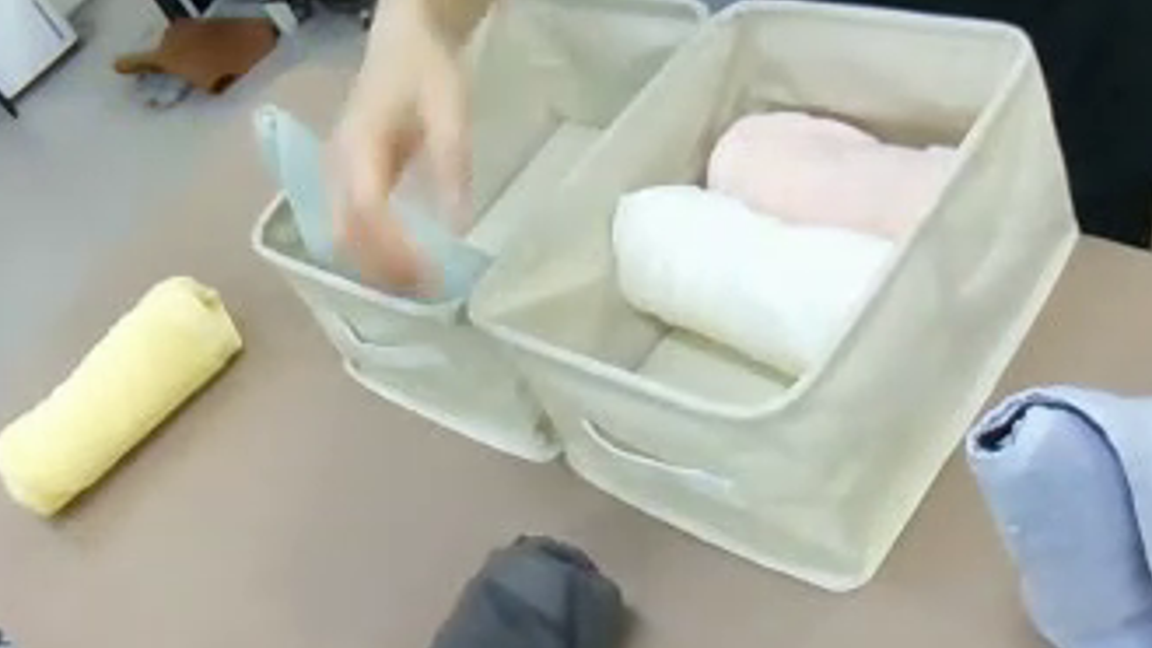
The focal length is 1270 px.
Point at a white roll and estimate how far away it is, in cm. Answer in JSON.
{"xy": [768, 285], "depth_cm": 66.4}
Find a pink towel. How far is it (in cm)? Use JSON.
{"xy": [807, 169], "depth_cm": 74.1}
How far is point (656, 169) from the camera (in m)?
0.756
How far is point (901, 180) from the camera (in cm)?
70.8
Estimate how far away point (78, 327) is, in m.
1.092
